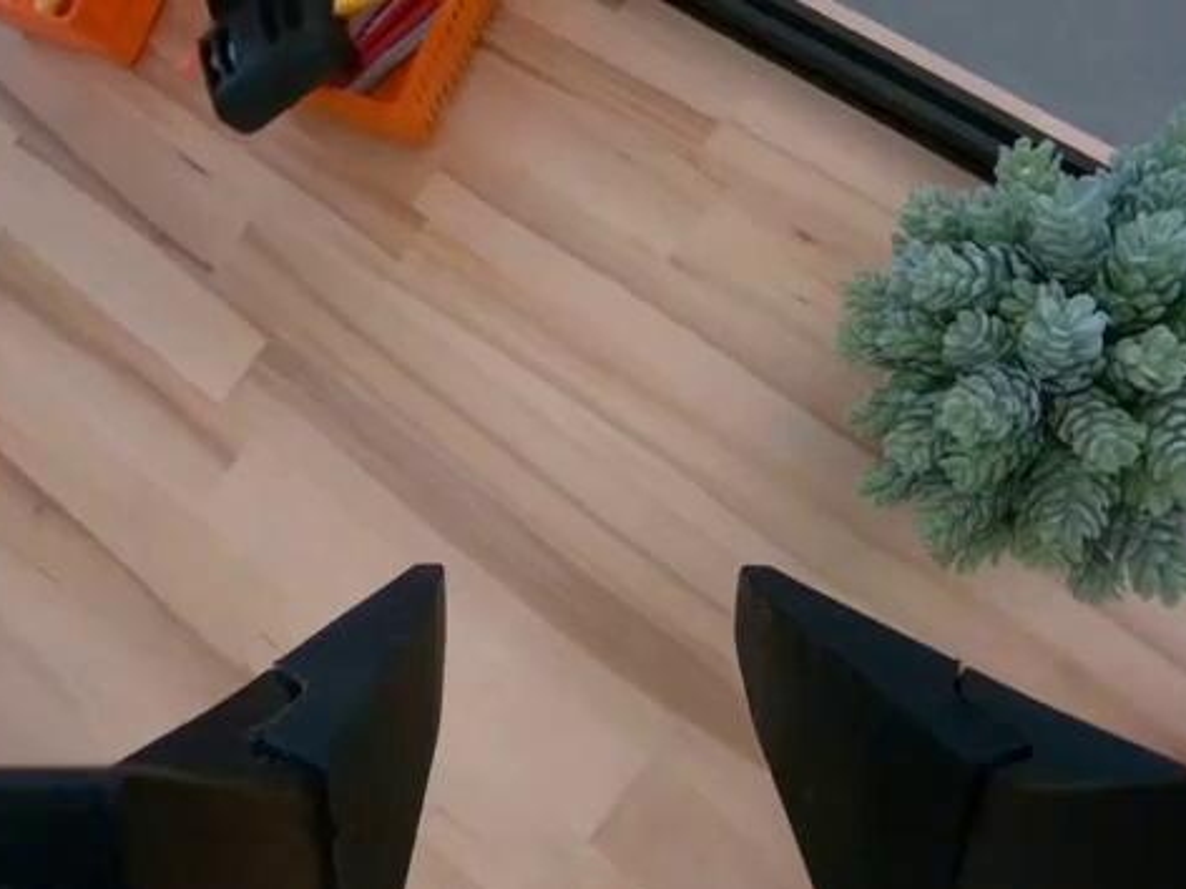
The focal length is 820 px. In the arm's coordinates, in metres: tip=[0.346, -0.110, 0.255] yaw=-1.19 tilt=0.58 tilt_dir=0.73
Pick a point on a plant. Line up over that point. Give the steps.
Plant: at (1091, 325)
Where the gripper would land: (679, 604)
Gap right in the image ≈ 0.113 m
Gap up in the image ≈ 0.071 m
Image right, in the arm's axes = (cos(yaw), sin(yaw)) = (cos(-1.19), sin(-1.19)) = (0.372, -0.928)
Image up, in the arm's axes = (-sin(yaw), cos(yaw)) = (0.928, 0.372)
Move = gap right × image right + gap up × image up = 0.113 × (0.372, -0.928) + 0.071 × (0.928, 0.372) = (0.108, -0.078) m
Target = tip + move = (0.346, -0.110) + (0.108, -0.078) = (0.454, -0.188) m
Distance to move = √(0.108² + (-0.078)²) = 0.133 m
Lined up before moving (within 0.02 m)? 0.133 ≥ 0.02, so no
